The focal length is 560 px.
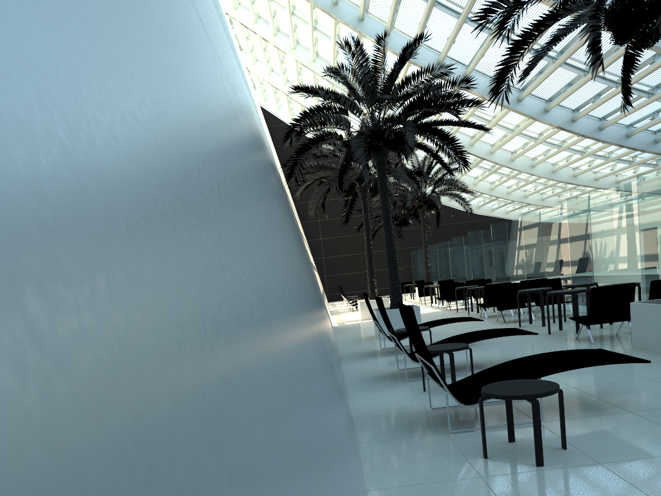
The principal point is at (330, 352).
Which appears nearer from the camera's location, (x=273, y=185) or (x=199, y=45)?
(x=199, y=45)

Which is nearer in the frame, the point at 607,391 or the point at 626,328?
the point at 607,391

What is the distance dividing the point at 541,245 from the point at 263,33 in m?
16.0

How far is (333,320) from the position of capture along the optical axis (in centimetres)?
2045

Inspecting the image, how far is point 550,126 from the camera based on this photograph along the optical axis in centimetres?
2059

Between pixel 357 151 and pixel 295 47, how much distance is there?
1514cm

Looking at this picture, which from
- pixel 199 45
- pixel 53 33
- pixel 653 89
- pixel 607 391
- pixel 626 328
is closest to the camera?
pixel 53 33

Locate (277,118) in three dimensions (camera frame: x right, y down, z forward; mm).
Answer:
(-3438, -15116, 36331)

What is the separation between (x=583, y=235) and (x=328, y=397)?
443 inches

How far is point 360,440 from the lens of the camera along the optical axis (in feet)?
16.7

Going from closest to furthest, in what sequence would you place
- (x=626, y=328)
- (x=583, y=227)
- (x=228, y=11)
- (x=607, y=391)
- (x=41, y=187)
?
(x=41, y=187) < (x=607, y=391) < (x=626, y=328) < (x=583, y=227) < (x=228, y=11)

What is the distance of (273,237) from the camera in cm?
335

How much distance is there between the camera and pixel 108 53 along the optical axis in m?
0.87

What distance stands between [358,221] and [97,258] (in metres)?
37.7

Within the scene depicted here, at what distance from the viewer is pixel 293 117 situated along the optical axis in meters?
35.8

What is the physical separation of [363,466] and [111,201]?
3913mm

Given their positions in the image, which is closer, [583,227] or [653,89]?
[583,227]

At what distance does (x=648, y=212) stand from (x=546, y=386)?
24.2 feet

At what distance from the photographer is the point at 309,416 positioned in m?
1.94

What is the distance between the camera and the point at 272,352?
1567 millimetres

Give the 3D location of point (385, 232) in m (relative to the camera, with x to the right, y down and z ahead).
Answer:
(1.29, -2.81, 13.12)

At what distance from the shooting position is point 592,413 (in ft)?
16.7

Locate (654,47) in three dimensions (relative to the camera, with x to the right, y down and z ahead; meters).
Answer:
(7.22, -6.81, 12.55)
